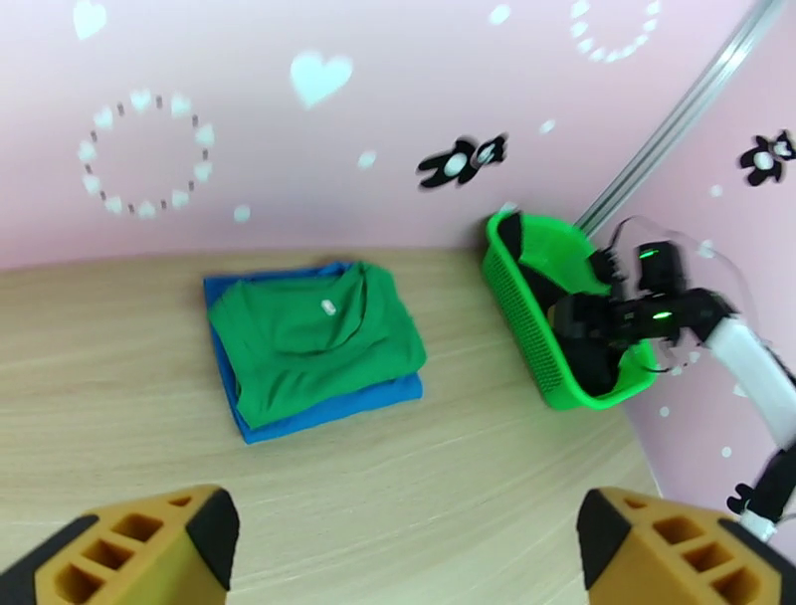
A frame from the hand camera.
[request] Looking at this frame, how far are the fingertips from the green cloth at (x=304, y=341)?
[reply] 0.387 m
